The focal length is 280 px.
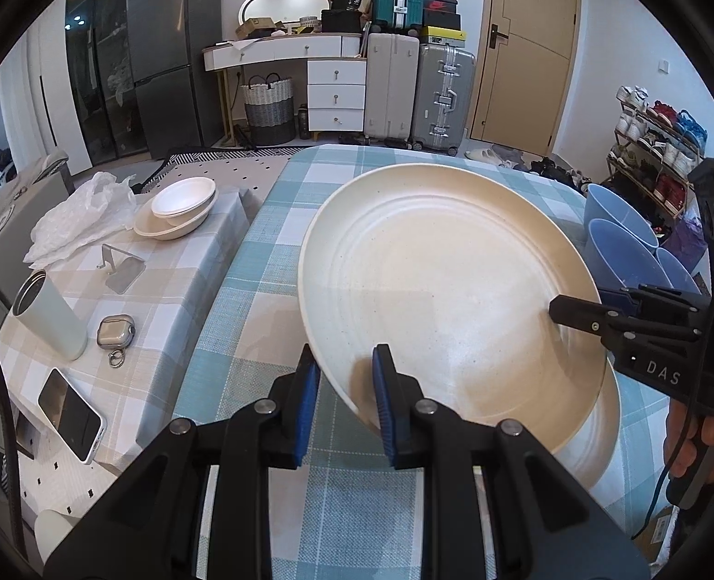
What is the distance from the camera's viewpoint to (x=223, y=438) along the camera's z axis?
0.066 meters

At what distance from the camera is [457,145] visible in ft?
6.832

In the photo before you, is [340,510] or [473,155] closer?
[340,510]

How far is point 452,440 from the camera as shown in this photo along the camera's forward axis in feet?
0.211

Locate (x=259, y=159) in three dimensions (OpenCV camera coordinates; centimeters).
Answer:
(-74.5, -100.8, 192.4)

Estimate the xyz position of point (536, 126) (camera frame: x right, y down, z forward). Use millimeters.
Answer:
(2086, -1838, 2341)

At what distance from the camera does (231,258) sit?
2.153 ft

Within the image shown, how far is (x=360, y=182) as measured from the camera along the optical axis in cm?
19.0

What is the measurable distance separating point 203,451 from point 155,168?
280.5cm

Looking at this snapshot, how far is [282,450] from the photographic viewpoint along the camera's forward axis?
0.218ft

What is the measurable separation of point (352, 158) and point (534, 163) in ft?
7.709

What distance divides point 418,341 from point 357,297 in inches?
1.84

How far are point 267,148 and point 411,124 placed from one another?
1.217 m

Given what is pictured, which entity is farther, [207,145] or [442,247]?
[207,145]

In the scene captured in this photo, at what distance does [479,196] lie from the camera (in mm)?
214

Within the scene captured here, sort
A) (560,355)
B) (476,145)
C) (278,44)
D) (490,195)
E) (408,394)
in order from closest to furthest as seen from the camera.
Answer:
(408,394)
(560,355)
(490,195)
(278,44)
(476,145)

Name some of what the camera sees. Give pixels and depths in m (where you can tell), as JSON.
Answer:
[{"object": "earbud case", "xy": [117, 330], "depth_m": 0.356}, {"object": "plastic bag", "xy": [78, 212]}, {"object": "phone", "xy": [72, 413]}, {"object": "tumbler", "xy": [49, 312]}, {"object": "large cream plate", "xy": [445, 286], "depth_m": 0.191}]

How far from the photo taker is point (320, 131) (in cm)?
212.3
